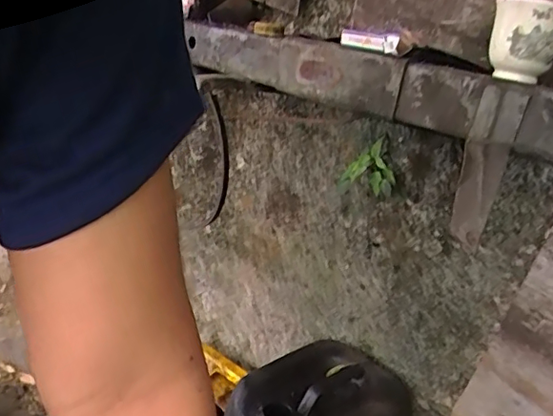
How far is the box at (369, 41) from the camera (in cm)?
65.4
